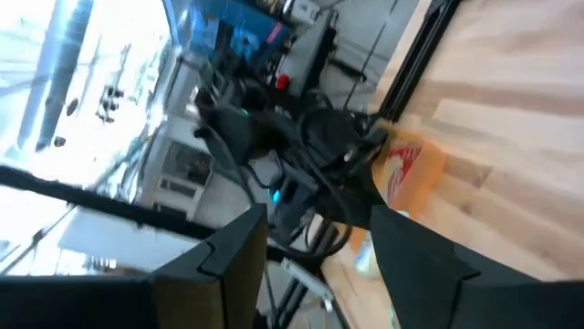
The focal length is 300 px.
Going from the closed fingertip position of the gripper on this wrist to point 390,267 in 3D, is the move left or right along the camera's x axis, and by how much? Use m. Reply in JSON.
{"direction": "right", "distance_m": 0.019}

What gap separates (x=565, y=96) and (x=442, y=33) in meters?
0.351

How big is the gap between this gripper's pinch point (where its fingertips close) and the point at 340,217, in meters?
0.233

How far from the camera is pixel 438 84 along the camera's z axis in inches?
24.76

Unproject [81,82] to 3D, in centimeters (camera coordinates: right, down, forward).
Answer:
(-248.8, -99.0, 347.1)

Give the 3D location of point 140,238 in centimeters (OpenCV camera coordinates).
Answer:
(-197.6, 93.9, 382.9)

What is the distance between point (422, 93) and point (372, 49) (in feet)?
7.987

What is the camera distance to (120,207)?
631mm

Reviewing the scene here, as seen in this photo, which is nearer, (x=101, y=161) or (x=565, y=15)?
(x=565, y=15)

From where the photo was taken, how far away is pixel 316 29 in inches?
46.29

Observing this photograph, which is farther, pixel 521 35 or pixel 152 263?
pixel 152 263

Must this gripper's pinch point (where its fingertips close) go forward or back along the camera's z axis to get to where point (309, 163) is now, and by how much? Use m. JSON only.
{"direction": "forward", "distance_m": 0.219}

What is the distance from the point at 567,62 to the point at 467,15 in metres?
0.275

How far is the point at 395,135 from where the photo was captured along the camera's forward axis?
658 mm

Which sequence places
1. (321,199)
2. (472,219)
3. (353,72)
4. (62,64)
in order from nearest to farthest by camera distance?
(321,199), (472,219), (353,72), (62,64)

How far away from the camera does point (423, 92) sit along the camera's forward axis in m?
0.663

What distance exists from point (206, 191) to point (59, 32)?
2.719 meters

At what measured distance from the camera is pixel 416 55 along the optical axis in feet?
2.360

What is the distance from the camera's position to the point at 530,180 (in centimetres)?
39.5

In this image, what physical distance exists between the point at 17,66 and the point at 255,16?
3.257m

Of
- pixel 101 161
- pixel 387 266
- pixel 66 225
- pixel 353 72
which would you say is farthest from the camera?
pixel 101 161

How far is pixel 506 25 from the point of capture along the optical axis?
52.1 centimetres

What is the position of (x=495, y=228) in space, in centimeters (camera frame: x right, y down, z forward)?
(28.8, 8.7, 41.5)

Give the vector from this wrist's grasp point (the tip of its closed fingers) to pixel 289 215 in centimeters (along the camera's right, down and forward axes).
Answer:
(-1.3, 3.2, 19.7)

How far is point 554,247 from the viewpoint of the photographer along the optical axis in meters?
0.347

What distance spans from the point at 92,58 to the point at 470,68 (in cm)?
413.8

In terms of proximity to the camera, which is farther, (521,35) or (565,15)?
(521,35)
